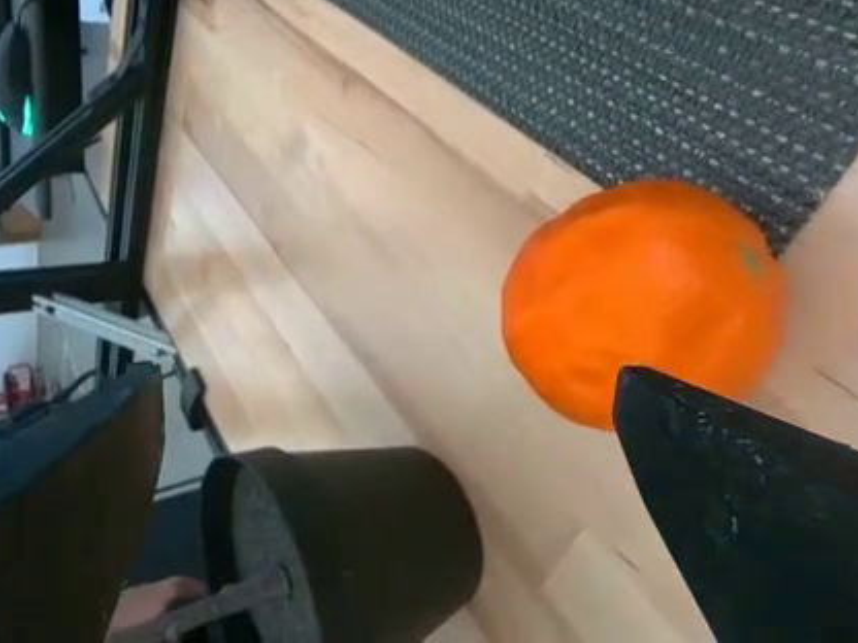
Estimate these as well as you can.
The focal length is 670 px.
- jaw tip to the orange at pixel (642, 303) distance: 8.6 centimeters.
